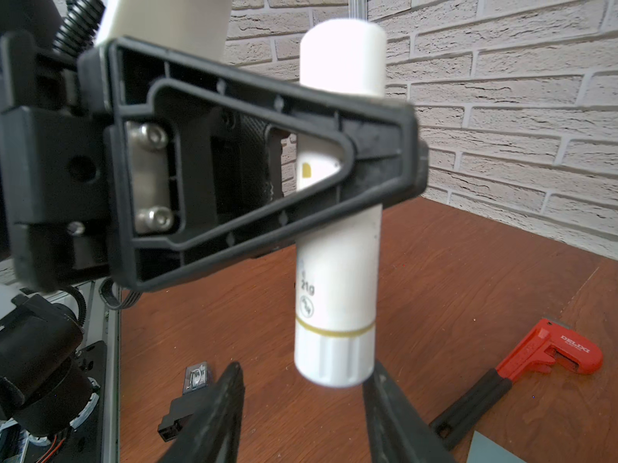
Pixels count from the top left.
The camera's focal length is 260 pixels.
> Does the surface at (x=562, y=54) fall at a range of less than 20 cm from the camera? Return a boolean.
false
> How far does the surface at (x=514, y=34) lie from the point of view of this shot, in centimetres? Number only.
46.0
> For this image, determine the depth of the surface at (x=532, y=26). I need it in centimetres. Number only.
43.8
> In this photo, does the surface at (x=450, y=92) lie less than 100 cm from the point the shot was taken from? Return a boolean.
true
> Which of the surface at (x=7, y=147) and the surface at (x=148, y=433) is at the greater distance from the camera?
surface at (x=148, y=433)
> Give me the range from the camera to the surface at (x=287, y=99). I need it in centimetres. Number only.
5.9
